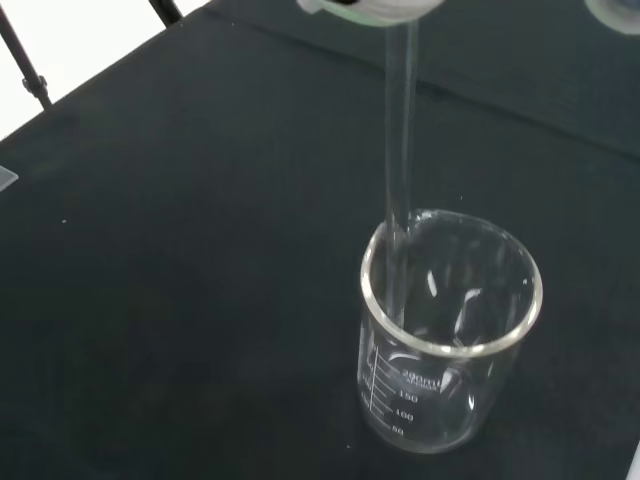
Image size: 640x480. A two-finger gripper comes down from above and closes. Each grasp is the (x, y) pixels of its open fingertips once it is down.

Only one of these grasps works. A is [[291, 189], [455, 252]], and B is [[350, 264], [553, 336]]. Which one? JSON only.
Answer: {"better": "B", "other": "finger_hits_object"}

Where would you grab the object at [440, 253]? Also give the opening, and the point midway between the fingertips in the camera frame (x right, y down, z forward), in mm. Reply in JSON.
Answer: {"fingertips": [[335, 291], [553, 349]], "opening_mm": 90, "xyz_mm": [48, 32, 252]}

